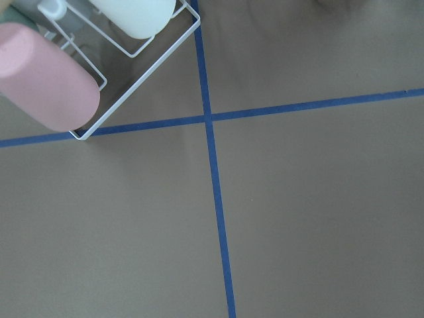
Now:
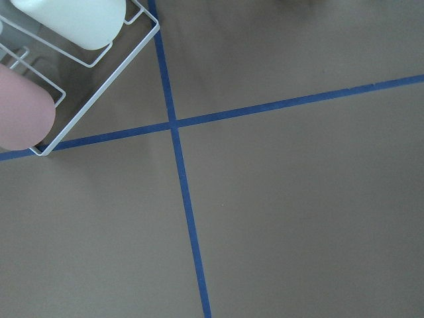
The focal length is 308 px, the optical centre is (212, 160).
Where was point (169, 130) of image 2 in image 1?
[203, 123]
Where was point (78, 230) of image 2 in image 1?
[109, 215]
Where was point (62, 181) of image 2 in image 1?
[97, 166]
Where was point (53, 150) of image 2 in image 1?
[92, 135]
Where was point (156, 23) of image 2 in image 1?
[197, 18]
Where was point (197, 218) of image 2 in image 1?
[225, 210]
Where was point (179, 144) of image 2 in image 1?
[212, 137]
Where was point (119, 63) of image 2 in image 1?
[160, 55]
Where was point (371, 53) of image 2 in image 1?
[405, 60]
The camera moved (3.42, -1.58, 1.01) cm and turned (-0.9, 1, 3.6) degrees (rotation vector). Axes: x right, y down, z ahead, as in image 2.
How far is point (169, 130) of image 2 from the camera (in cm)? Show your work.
Same point in image 1: (203, 123)
Lens distortion: small
Without the rotation = (203, 123) rotated by (0.9, -1, -3.6) degrees = (195, 119)
Shift in x = 195 - 169 = 26 px
Pixels from centre = 195 - 212 = -17 px
Depth = (focal length * move right - pixels from centre * move ahead) / shift = (308 * 3.42 - (-17) * 1.01) / 26 = (1053.36 - (-17.17)) / 26 = 1070.53 / 26 = 41.2 cm
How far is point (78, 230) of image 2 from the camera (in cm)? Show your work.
Same point in image 1: (109, 215)
Lens distortion: small
Without the rotation = (109, 215) rotated by (0.9, -1, -3.6) degrees = (107, 217)
Shift in x = 107 - 78 = 29 px
Pixels from centre = 107 - 212 = -105 px
Depth = (focal length * move right - pixels from centre * move ahead) / shift = (308 * 3.42 - (-105) * 1.01) / 29 = (1053.36 - (-106.05)) / 29 = 1159.41 / 29 = 40.0 cm
